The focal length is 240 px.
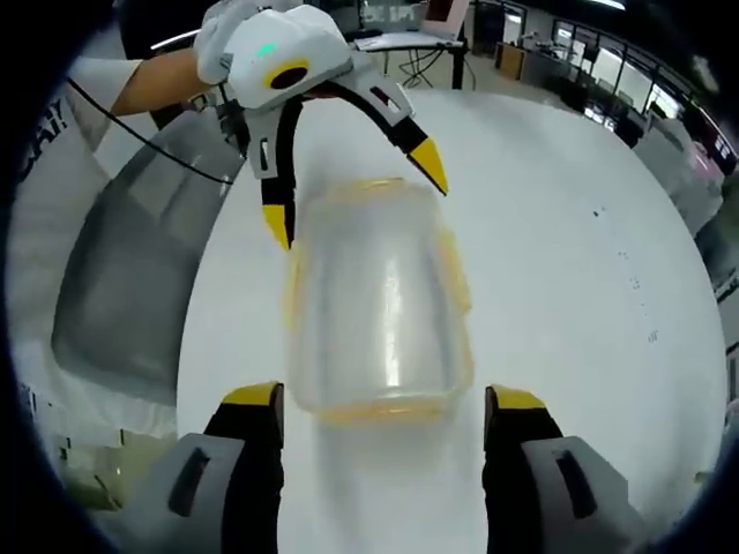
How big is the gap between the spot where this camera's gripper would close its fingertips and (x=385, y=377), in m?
0.067

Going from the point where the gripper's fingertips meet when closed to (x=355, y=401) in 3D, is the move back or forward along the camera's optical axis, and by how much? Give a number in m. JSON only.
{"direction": "forward", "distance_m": 0.055}

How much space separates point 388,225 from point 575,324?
0.235 meters

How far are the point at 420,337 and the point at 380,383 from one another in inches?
2.06

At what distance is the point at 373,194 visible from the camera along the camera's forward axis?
289mm

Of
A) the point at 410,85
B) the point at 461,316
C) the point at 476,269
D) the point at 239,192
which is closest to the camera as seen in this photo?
the point at 461,316

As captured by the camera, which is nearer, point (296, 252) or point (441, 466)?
point (441, 466)

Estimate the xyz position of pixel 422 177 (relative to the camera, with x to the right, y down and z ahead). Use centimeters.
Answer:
(5.8, -13.9, 30.5)

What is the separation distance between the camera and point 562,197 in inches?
11.02

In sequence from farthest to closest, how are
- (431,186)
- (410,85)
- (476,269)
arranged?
1. (410,85)
2. (431,186)
3. (476,269)

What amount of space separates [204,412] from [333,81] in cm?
31.6

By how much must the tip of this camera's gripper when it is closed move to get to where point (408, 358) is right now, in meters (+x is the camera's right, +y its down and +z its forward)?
(0.013, 0.010, 0.069)

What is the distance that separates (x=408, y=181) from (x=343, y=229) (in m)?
0.111

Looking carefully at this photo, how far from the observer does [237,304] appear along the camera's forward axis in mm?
234

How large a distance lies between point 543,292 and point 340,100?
597 mm

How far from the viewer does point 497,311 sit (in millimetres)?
211

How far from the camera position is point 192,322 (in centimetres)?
22.6

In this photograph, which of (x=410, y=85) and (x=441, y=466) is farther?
(x=410, y=85)

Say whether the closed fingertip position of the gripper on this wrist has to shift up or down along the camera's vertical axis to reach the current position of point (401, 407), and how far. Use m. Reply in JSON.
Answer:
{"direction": "down", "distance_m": 0.047}

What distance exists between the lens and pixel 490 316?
20.9 cm

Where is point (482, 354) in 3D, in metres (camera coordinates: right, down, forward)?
(0.090, 0.065, 0.193)

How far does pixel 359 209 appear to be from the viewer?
0.279 meters

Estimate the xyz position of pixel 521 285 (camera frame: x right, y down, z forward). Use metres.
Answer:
(0.145, 0.005, 0.220)

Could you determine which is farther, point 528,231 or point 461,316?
point 528,231

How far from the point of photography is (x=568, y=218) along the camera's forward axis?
0.852 feet

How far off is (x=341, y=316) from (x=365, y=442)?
0.114m

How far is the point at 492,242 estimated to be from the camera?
24.7 centimetres
